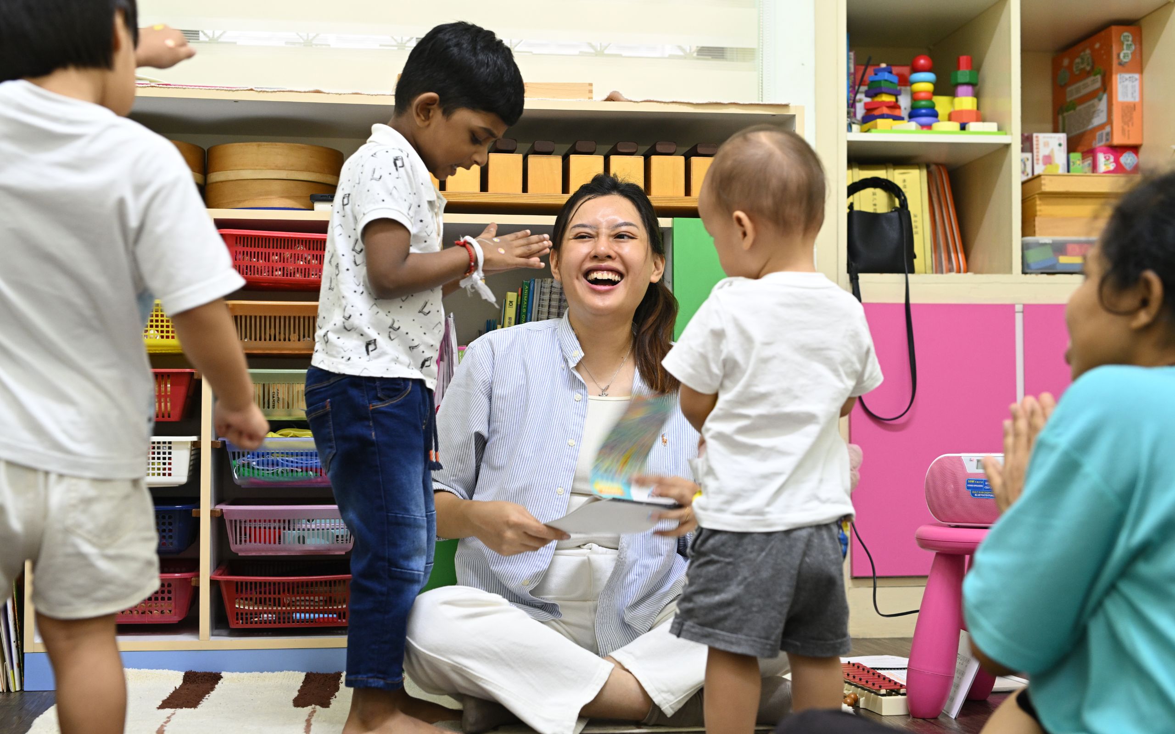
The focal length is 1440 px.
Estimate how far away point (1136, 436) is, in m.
1.47
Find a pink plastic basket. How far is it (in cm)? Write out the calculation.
Position in the image: (284, 529)
Endpoints: (225, 524), (354, 538)
Size in pixels = sqrt((354 - 225)^2 + (538 - 524)^2) = 130 px
Actual size ≈ 25.3 cm
Distance = focal length * actual size / size in pixels = 1440 * 25.3 / 130 = 280.2 cm
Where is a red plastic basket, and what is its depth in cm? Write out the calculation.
Position in the image: (284, 593)
Endpoints: (221, 592), (350, 594)
Size in pixels = sqrt((350 - 221)^2 + (594 - 592)^2) = 129 px
Actual size ≈ 25.3 cm
Distance = focal length * actual size / size in pixels = 1440 * 25.3 / 129 = 282.4 cm
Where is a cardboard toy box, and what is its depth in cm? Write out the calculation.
Position in the image: (1100, 89)
Endpoints: (1088, 148), (1112, 26)
Size in pixels = sqrt((1112 - 1088)^2 + (148 - 26)^2) = 124 px
Actual size ≈ 28.4 cm
Distance = focal length * actual size / size in pixels = 1440 * 28.4 / 124 = 329.8 cm
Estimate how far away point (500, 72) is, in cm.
228.6
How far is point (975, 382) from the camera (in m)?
3.04
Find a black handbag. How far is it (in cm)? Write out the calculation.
Position in the image: (884, 257)
Endpoints: (872, 177), (903, 415)
Size in pixels = sqrt((903 - 872)^2 + (415 - 177)^2) = 240 px
Actual size ≈ 51.1 cm
Distance = focal length * actual size / size in pixels = 1440 * 51.1 / 240 = 306.6 cm
